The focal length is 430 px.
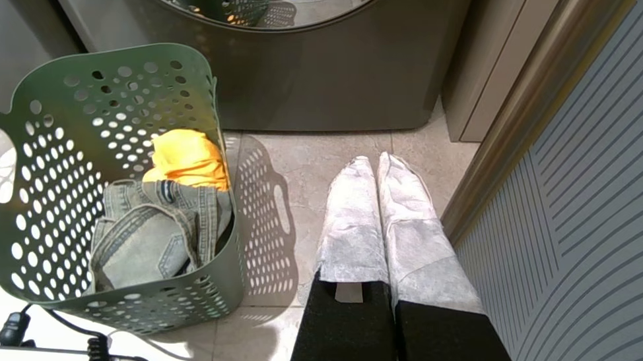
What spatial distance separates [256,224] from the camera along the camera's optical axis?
842mm

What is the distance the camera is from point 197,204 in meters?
0.726

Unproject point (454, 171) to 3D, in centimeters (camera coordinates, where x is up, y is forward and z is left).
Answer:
(2.0, 90.7, -28.8)

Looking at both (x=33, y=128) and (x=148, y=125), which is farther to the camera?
(x=148, y=125)

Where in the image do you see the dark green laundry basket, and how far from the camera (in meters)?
(47,144), 0.651 meters

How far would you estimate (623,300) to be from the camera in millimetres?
271

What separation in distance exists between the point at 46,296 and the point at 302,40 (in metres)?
0.531

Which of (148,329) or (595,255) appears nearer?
(595,255)

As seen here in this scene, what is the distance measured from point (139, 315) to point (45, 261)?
5.68 inches

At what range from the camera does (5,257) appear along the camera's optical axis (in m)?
0.507

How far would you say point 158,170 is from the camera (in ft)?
2.583

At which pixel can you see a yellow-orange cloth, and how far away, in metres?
(189, 157), 0.764 metres

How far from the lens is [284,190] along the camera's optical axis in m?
0.881

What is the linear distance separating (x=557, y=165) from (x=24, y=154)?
2.131 ft

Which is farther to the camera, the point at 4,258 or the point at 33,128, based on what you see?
the point at 33,128

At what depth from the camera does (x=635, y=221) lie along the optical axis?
26.2 centimetres

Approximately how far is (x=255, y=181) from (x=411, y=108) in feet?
1.174

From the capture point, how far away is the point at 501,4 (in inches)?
26.13

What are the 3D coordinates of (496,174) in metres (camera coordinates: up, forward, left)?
(0.007, 0.455, -0.190)
